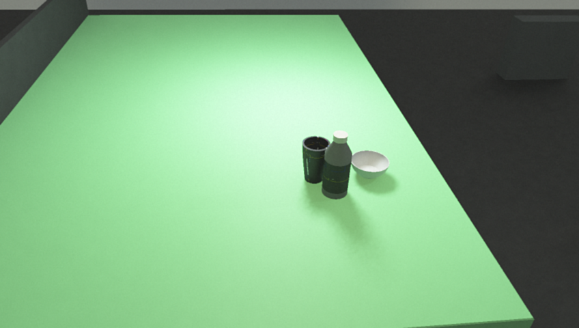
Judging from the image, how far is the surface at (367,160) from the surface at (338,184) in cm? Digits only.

15.9

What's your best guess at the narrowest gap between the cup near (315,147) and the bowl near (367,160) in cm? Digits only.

6.0

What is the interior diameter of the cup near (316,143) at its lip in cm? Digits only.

5.4

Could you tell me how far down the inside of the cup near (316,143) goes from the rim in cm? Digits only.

8.9

